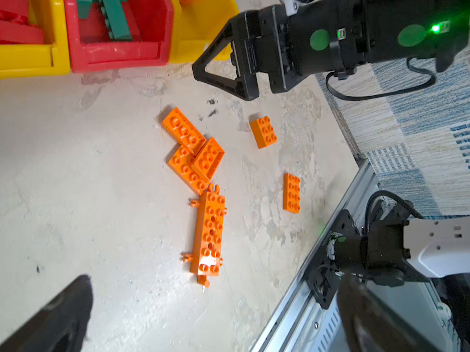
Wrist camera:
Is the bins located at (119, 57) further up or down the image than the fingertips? up
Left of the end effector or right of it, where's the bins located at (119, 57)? left
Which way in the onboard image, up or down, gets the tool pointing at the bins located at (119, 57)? up
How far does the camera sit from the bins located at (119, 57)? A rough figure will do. 293mm
